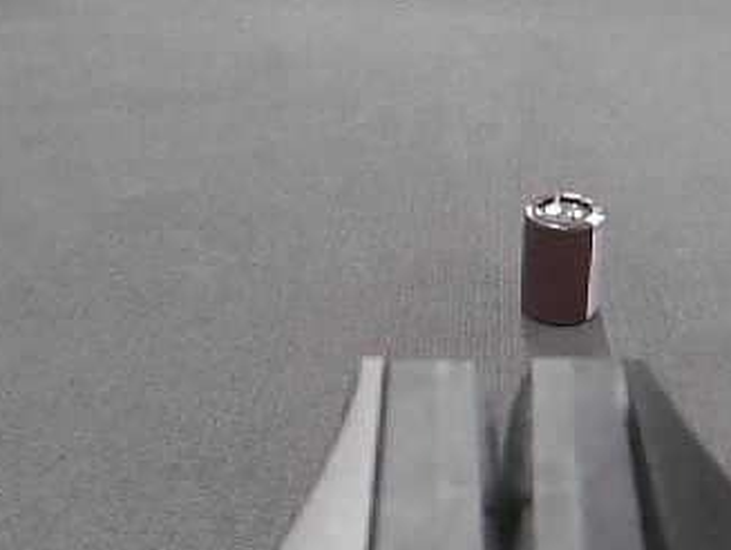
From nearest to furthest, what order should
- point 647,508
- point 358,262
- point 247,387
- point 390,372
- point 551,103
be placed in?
point 647,508 → point 390,372 → point 247,387 → point 358,262 → point 551,103

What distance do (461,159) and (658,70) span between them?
18.2cm

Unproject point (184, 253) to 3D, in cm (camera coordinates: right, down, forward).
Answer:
(-7.2, -0.9, 46.2)

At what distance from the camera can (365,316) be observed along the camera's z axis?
0.420 meters

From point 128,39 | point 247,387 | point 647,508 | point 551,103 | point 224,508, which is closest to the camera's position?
point 647,508

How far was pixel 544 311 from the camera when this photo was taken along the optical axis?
0.411 meters

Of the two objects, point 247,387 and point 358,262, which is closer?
point 247,387

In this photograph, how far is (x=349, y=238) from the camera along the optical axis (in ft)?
1.546

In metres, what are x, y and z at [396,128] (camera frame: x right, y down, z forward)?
(0.016, -0.076, 0.571)

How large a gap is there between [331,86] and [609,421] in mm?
531

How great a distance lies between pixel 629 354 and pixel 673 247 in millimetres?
80

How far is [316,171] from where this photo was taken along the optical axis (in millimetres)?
528

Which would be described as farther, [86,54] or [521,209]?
[86,54]

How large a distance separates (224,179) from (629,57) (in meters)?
0.285

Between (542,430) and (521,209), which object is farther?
(521,209)

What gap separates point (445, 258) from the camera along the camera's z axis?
17.95 inches

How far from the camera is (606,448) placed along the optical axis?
99mm

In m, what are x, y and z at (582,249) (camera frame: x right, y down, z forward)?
(0.078, -0.009, 0.394)

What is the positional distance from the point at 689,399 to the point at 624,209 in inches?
5.46

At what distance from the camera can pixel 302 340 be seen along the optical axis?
0.407m

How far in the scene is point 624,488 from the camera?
94 millimetres

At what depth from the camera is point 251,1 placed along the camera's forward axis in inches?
29.53

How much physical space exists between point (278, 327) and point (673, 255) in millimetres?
167
